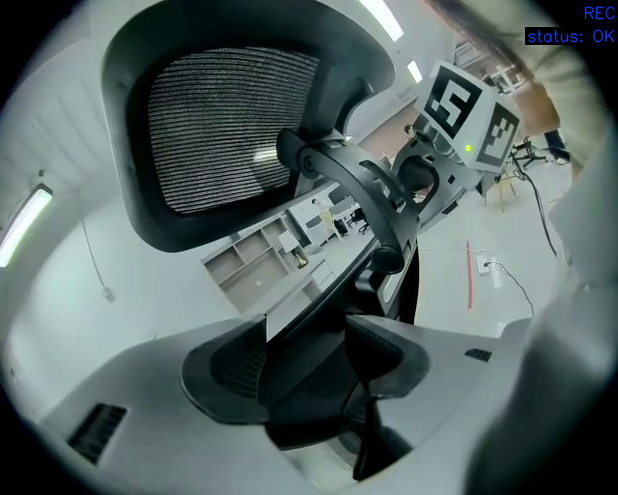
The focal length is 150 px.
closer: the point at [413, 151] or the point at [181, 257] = The point at [413, 151]
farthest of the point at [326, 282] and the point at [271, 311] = The point at [326, 282]
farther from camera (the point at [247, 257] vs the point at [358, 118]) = The point at [358, 118]
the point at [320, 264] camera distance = 4.2 feet
